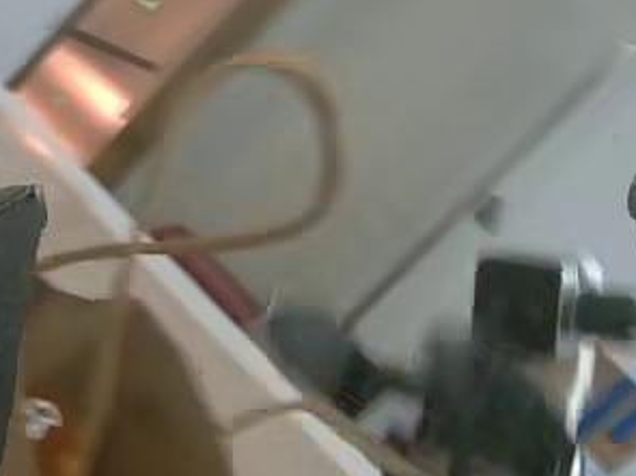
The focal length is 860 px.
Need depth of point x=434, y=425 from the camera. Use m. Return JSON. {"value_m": 0.334}
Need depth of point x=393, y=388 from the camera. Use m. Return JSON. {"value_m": 0.342}
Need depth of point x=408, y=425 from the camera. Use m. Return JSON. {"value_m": 0.342}
